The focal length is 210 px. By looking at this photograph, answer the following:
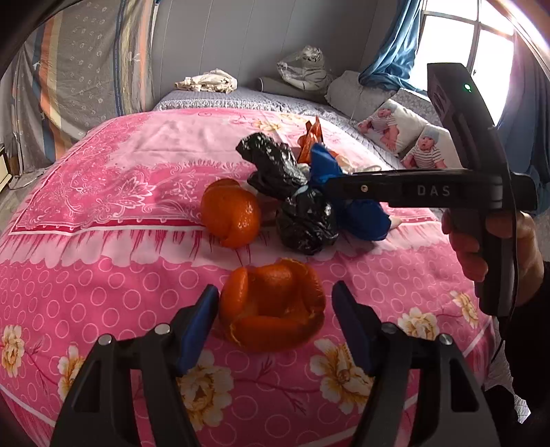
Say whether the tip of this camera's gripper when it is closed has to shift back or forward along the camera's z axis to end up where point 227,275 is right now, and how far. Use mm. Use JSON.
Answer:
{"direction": "forward", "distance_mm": 22}

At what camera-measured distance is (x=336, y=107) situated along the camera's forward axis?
1.738m

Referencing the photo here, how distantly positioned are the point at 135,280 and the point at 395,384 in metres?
0.164

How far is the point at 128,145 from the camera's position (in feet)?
0.917

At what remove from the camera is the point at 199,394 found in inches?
3.37

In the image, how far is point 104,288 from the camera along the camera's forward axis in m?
0.116

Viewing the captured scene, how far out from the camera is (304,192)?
0.173m

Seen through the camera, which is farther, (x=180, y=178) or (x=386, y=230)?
(x=180, y=178)

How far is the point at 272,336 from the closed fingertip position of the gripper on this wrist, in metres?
0.036

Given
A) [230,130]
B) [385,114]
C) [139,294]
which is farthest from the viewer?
[385,114]

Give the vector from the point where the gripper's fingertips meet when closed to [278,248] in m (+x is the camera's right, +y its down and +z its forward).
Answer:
(0.002, -0.022, 0.052)

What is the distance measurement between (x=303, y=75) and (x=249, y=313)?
7.312ft

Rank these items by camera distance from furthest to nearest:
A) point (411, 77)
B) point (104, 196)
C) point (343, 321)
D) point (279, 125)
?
1. point (411, 77)
2. point (279, 125)
3. point (104, 196)
4. point (343, 321)

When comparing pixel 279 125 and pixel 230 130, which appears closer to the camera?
pixel 230 130

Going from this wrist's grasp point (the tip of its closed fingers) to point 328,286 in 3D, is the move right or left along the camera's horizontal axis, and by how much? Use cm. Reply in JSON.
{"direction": "right", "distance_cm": 4.1}

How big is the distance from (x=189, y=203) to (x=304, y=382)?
191 millimetres

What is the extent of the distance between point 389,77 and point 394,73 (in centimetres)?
21.5

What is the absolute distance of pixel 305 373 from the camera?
10.5 cm

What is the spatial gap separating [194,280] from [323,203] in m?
0.118

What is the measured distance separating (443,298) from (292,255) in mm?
170

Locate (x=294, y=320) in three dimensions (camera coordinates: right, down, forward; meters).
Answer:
(0.010, 0.047, 0.108)

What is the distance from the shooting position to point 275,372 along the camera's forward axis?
0.104 metres

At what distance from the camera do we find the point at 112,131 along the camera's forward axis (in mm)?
325

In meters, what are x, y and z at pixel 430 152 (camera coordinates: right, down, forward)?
(0.828, -0.436, 0.847)

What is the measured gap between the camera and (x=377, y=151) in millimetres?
958

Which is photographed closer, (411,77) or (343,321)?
(343,321)

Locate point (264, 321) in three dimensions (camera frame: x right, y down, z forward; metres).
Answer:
(-0.006, 0.046, 0.104)
